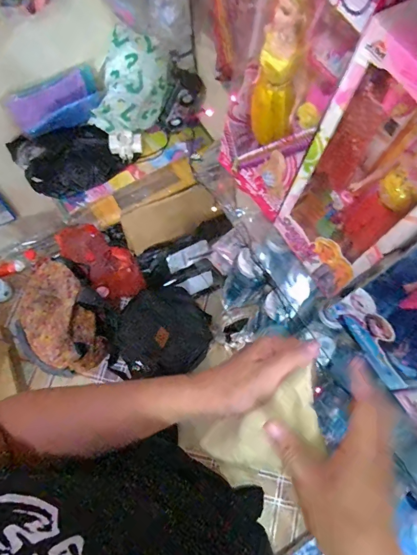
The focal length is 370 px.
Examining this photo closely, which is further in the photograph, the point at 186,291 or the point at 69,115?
the point at 186,291

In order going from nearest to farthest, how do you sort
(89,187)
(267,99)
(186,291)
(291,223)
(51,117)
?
(267,99)
(291,223)
(51,117)
(89,187)
(186,291)

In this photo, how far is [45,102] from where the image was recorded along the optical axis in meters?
0.983

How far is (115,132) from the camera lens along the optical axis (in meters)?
1.025

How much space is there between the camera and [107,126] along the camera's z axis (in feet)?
3.314

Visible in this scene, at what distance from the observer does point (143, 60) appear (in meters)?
0.932

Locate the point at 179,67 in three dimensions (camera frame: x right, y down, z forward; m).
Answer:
(-0.072, -0.532, 0.935)

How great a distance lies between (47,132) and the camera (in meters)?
1.009

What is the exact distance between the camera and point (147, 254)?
1.188 m

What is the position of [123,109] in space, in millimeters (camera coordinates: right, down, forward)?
(-223, -441, 965)

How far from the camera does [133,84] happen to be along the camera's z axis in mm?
926

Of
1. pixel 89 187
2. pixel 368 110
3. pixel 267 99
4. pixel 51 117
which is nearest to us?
pixel 368 110

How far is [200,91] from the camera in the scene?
1012 millimetres

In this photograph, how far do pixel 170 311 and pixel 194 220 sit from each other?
421 mm

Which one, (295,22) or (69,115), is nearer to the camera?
(295,22)

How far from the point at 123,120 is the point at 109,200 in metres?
0.224

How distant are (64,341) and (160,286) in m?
0.371

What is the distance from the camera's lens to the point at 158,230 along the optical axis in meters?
1.131

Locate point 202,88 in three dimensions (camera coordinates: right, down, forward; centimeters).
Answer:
(-1.7, -51.6, 100.5)

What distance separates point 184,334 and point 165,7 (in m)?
1.061

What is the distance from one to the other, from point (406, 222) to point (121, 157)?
2.969 ft

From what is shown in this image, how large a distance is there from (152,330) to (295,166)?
1.062 m
